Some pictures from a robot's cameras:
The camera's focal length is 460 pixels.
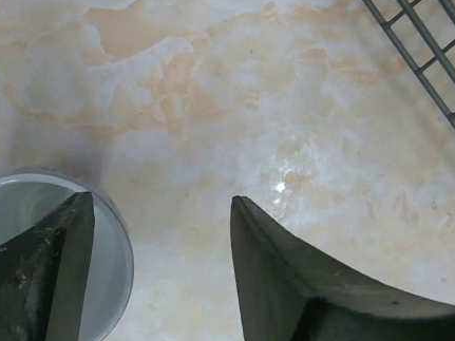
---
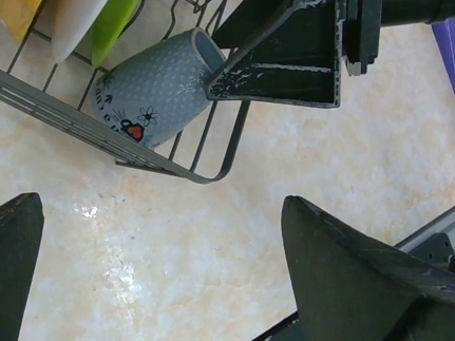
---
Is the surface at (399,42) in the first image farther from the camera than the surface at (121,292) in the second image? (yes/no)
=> No.
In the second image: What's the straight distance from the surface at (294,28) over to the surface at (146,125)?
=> About 4.8 inches.
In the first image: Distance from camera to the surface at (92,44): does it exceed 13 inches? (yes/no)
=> No.
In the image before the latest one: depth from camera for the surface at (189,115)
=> About 9.6 inches.
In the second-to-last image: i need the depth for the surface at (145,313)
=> About 9.9 inches.
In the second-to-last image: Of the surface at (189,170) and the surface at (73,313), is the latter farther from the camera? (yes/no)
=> No.
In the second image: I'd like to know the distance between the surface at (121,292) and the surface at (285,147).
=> About 9.3 inches.
